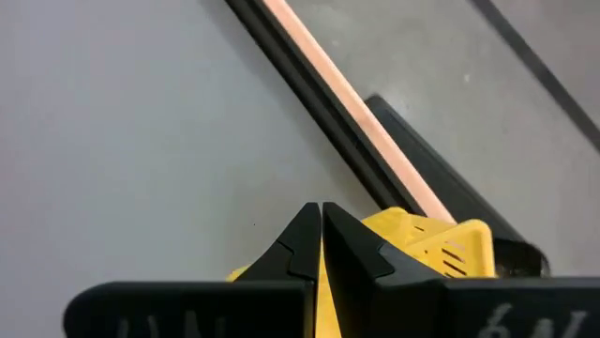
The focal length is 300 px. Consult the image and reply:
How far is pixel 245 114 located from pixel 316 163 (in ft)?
0.225

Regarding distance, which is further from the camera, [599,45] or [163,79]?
[599,45]

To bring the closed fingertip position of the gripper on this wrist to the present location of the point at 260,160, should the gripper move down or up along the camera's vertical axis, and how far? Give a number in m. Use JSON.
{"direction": "up", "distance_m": 0.023}

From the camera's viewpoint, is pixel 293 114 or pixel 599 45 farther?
pixel 599 45

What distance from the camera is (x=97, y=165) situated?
225 mm

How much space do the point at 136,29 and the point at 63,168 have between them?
0.395 feet

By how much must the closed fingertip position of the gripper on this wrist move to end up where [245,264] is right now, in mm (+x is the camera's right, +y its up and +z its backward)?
(-50, -54, -116)

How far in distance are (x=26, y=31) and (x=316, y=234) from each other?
29.1cm

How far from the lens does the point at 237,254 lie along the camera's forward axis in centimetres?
22.6

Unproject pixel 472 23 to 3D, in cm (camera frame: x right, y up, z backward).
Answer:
(55.1, 45.0, -95.7)

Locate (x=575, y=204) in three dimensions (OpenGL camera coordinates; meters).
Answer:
(0.848, -0.117, -0.923)

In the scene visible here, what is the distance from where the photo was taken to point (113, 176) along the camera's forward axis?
0.738 ft

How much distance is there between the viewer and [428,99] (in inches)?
35.30

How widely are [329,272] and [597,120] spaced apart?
130.3 cm

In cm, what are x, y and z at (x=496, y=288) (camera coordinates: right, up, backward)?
(2.3, -1.4, -3.5)

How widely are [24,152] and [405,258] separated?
0.274 meters

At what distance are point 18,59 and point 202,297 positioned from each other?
0.976 ft

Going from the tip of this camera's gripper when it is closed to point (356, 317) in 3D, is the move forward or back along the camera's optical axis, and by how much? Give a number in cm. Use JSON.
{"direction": "back", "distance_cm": 4.0}

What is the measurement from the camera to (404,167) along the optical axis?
0.243 meters

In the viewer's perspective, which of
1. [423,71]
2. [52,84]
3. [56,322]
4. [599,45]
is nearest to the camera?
[56,322]

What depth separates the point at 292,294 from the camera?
0.035 meters

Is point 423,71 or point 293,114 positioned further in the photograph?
point 423,71

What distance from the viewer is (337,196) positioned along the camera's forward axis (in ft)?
0.785

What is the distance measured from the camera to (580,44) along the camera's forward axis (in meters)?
1.026

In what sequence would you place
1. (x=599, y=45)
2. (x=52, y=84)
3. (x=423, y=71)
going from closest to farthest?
(x=52, y=84)
(x=423, y=71)
(x=599, y=45)

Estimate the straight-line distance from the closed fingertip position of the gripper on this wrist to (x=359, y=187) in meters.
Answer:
0.138

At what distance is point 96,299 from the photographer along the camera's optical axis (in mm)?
33
